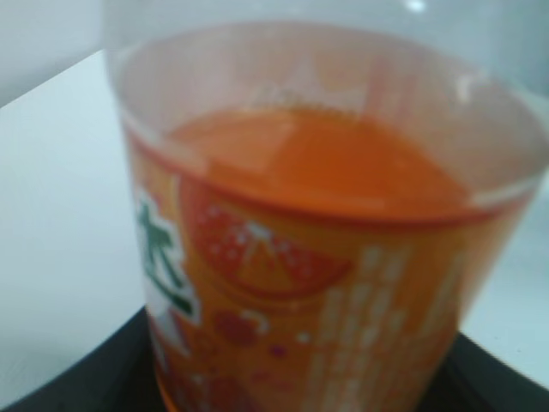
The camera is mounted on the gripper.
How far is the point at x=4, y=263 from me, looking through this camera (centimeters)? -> Around 26.8 cm.
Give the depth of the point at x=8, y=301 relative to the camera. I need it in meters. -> Roughly 0.246 m.
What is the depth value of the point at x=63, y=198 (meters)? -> About 0.316 m from the camera.
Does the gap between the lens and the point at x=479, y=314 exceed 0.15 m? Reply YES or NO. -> YES.
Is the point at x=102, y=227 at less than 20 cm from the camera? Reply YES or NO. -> NO.
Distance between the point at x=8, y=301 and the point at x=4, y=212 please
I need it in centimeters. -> I get 8.5 cm.
